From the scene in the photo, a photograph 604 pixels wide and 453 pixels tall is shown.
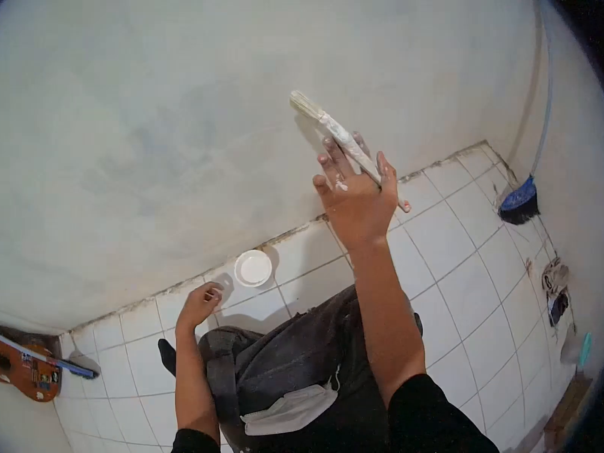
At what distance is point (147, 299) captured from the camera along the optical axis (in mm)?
625

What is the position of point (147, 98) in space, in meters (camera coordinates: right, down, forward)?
(-0.219, -0.191, 0.244)

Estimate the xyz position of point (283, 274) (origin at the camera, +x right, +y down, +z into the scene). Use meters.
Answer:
(-0.048, 0.132, 0.624)

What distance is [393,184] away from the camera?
0.885ft

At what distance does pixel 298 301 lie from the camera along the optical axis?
1.966 feet

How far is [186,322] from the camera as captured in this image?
42.0 cm

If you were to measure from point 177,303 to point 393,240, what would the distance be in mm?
682

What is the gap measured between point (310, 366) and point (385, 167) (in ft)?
1.18

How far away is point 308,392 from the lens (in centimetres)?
36.9

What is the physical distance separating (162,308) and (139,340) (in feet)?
0.51

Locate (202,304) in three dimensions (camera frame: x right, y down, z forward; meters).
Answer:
(-0.221, 0.177, 0.465)

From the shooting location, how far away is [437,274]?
0.57 meters

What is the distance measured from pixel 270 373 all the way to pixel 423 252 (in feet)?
1.68

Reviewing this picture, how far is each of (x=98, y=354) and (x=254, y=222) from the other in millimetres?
828

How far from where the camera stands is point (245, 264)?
1.777 ft

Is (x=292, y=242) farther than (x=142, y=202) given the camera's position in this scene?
Yes

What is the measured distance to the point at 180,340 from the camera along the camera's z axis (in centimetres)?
39.3

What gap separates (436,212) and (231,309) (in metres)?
0.69

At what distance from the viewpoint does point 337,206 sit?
12.28 inches
